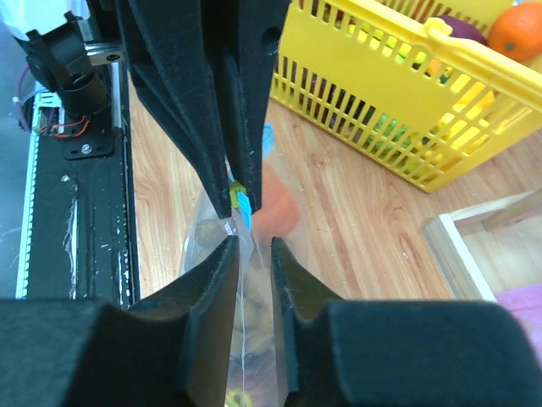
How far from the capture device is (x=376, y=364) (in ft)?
0.107

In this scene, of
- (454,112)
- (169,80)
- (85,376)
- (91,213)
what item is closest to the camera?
(85,376)

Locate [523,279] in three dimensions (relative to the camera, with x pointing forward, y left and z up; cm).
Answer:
(44.3, -34.7, -10.6)

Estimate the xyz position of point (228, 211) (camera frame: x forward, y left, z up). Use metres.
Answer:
(0.156, 0.019, -0.005)

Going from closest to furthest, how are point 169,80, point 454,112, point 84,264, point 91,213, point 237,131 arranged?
point 169,80, point 237,131, point 454,112, point 84,264, point 91,213

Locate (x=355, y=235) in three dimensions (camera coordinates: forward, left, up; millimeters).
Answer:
(459, -121, -47)

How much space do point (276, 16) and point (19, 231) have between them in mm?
461

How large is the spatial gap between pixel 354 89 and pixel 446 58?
0.413 ft

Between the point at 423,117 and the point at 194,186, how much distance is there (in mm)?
311

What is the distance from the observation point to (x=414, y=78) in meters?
0.349

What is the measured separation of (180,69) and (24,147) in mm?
496

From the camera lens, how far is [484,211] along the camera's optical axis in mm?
433

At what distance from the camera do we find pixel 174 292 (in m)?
0.085

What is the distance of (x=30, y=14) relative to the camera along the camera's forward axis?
355 mm

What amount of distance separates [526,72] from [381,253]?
259 mm

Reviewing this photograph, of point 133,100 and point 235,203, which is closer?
point 235,203

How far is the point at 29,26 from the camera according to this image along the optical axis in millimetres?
359

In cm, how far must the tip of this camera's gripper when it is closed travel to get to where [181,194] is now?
33.9

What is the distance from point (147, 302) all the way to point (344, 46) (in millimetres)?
375

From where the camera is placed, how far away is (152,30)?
94mm

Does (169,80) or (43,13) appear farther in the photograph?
(43,13)

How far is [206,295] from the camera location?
8.9 centimetres

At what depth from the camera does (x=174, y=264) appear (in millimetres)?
421

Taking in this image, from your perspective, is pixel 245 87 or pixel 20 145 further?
pixel 20 145

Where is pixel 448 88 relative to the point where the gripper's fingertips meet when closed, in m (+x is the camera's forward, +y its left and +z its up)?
(0.184, -0.190, 0.135)

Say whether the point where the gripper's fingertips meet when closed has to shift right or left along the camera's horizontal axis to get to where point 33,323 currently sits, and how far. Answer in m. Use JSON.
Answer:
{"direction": "left", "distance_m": 0.017}

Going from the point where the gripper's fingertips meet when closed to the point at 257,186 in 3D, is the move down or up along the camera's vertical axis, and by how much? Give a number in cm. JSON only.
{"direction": "up", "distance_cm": 2.6}
